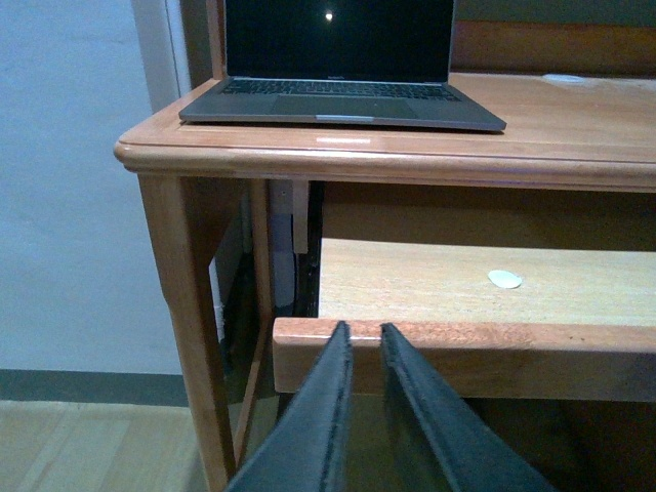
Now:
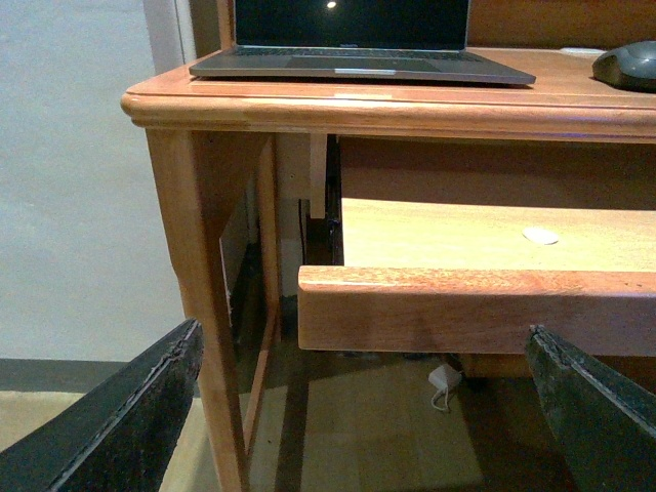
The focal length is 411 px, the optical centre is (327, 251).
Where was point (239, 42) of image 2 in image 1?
[230, 73]
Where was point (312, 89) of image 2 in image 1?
[294, 137]
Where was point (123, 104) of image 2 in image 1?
[116, 152]
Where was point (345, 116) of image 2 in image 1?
[324, 165]
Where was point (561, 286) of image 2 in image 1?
[511, 340]
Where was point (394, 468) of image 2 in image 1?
[381, 479]
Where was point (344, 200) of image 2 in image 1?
[325, 240]
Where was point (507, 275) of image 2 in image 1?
[464, 328]
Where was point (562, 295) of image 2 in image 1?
[510, 350]
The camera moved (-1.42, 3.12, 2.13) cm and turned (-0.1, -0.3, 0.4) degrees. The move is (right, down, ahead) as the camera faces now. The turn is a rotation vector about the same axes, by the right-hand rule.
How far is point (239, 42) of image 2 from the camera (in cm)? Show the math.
Match in image 1: (230, 73)
Lens distortion: small
Without the rotation = (230, 73) rotated by (0.1, 0.3, -0.4) degrees = (231, 73)
Shift in y = 73 − 42 = 31 px
Pixels from centre = 73 − 251 = -178 px
Depth = (focal length × move down − pixels from centre × move ahead) / shift = (411 × 3.12 − (-178) × 2.13) / 31 = (1282.32 − (-379.14)) / 31 = 1661.46 / 31 = 53.6 cm
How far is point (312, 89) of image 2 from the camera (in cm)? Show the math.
Match in image 1: (294, 137)
Lens distortion: small
Without the rotation = (294, 137) rotated by (0.1, 0.3, -0.4) degrees = (295, 136)
Shift in y = 136 − 89 = 47 px
Pixels from centre = 136 − 251 = -115 px
Depth = (focal length × move down − pixels from centre × move ahead) / shift = (411 × 3.12 − (-115) × 2.13) / 47 = (1282.32 − (-244.95)) / 47 = 1527.27 / 47 = 32.5 cm
